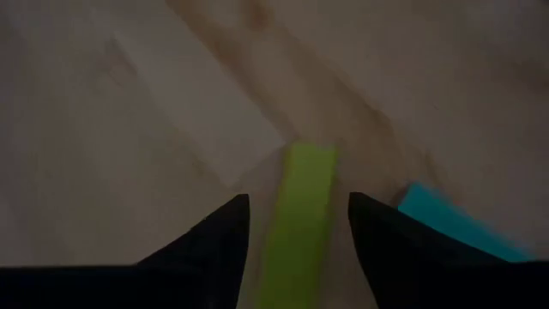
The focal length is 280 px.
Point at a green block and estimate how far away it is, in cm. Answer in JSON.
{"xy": [294, 252], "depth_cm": 12.3}
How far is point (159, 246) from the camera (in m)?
0.13
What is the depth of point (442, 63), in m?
0.16
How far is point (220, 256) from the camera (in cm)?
6.5
